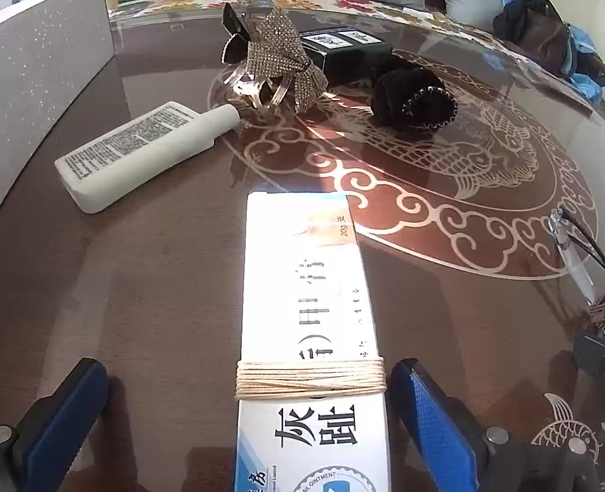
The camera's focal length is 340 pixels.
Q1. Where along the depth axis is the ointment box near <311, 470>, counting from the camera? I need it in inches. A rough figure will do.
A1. 3in

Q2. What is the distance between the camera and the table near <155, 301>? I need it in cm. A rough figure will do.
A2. 13cm

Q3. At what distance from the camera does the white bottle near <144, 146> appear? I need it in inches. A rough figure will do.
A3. 6in

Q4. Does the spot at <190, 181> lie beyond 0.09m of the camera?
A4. Yep

